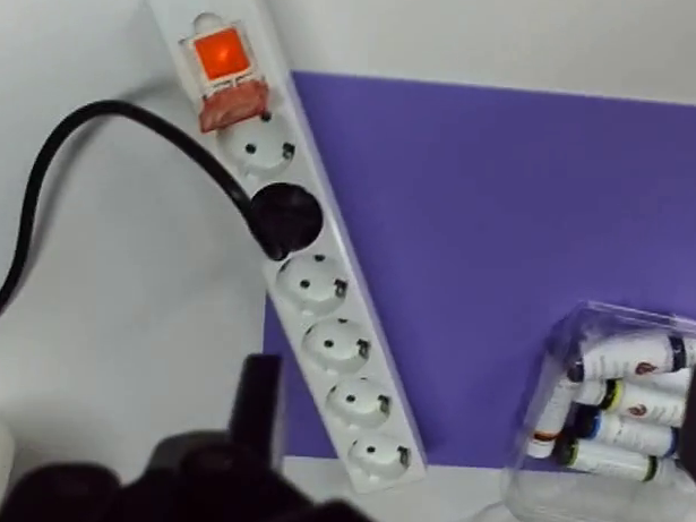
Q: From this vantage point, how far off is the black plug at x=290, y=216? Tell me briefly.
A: Measured from the camera, the black plug at x=290, y=216 is 0.419m away.
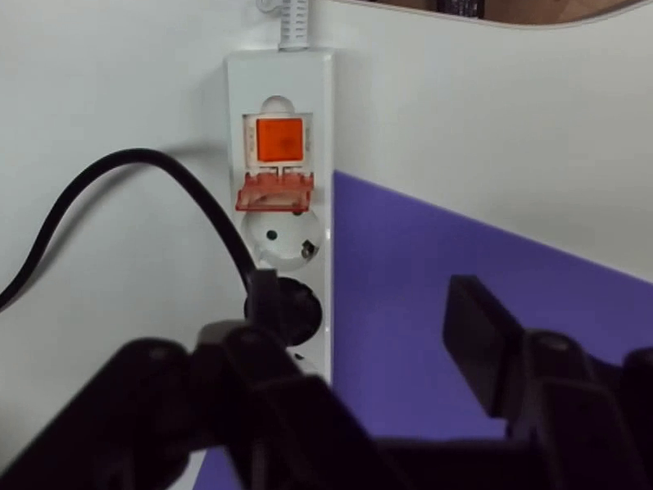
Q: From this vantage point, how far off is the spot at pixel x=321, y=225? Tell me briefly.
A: Measured from the camera, the spot at pixel x=321, y=225 is 0.289m away.
